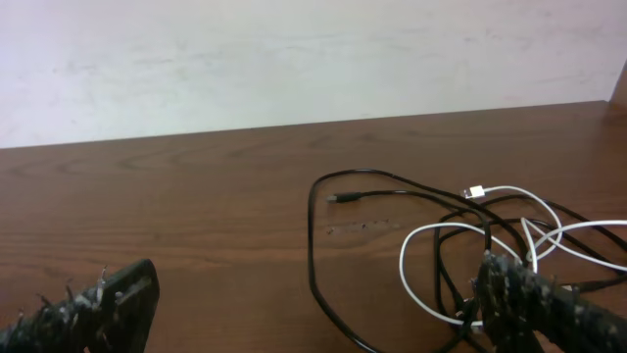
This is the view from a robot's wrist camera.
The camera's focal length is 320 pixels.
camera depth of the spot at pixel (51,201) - 18.0 in.
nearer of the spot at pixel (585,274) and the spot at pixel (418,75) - The spot at pixel (585,274).
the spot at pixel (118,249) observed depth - 14.1 in.
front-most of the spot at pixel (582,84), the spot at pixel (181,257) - The spot at pixel (181,257).
